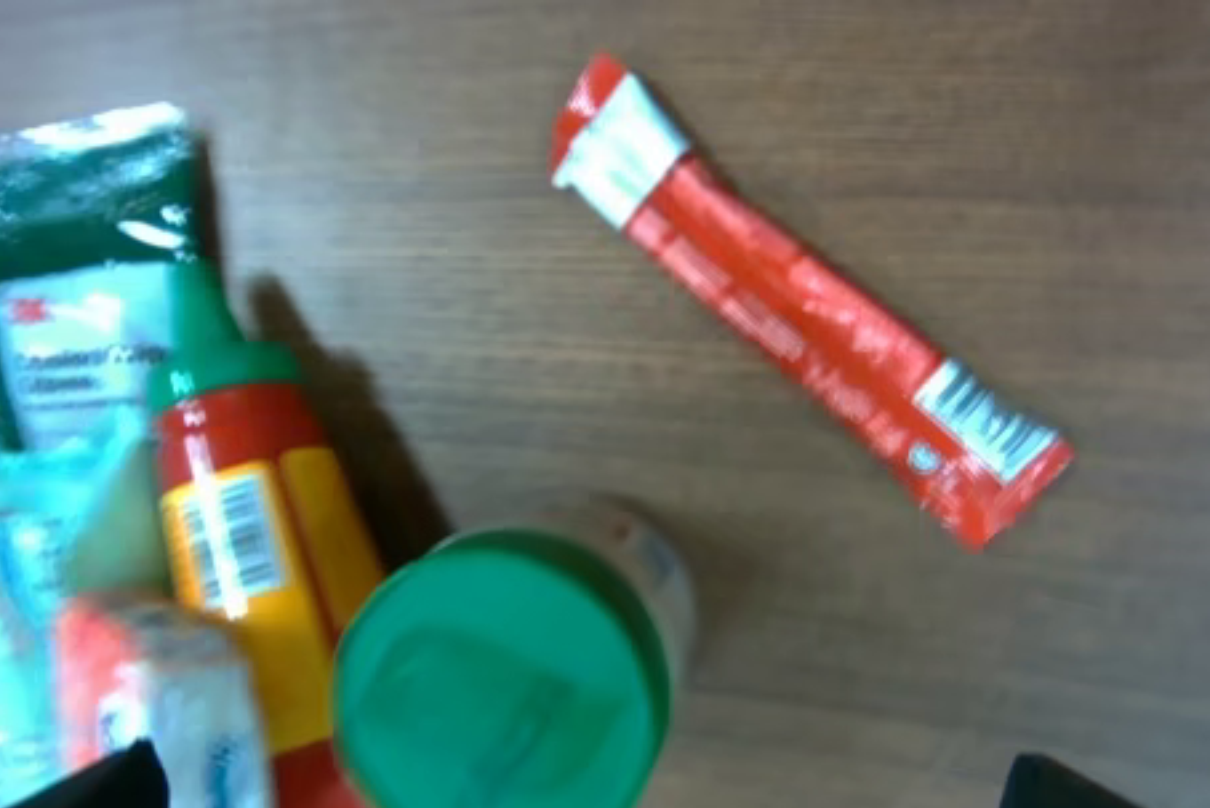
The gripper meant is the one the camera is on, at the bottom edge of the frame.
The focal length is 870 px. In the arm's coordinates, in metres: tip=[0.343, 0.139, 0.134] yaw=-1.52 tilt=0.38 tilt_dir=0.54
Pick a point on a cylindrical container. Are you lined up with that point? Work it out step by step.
Cylindrical container: at (515, 649)
Spot straight below the gripper: (651, 622)
Error right in the picture ≈ -0.024 m
Error up in the picture ≈ -0.005 m
Picture right, in the arm's axes = (cos(yaw), sin(yaw)) = (cos(-1.52), sin(-1.52)) = (0.051, -0.999)
Picture up, in the arm's axes = (-sin(yaw), cos(yaw)) = (0.999, 0.051)
Move = error right × picture right + error up × picture up = -0.024 × (0.051, -0.999) + (-0.005) × (0.999, 0.051) = (-0.006, 0.024) m
Target = tip + move = (0.343, 0.139) + (-0.006, 0.024) = (0.337, 0.163) m
Length of the move = √((-0.006)² + 0.024²) = 0.025 m
Lined up (within 0.02 m)? 0.025 ≥ 0.02, so no
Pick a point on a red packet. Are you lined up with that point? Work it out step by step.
Red packet: at (971, 452)
Spot straight below the gripper: (651, 622)
Error right in the picture ≈ 0.072 m
Error up in the picture ≈ 0.029 m
Picture right, in the arm's axes = (cos(yaw), sin(yaw)) = (cos(-1.52), sin(-1.52)) = (0.051, -0.999)
Picture up, in the arm's axes = (-sin(yaw), cos(yaw)) = (0.999, 0.051)
Move = error right × picture right + error up × picture up = 0.072 × (0.051, -0.999) + 0.029 × (0.999, 0.051) = (0.033, -0.070) m
Target = tip + move = (0.343, 0.139) + (0.033, -0.070) = (0.376, 0.069) m
Length of the move = √(0.033² + (-0.070)²) = 0.077 m
Lined up (within 0.02 m)? 0.077 ≥ 0.02, so no
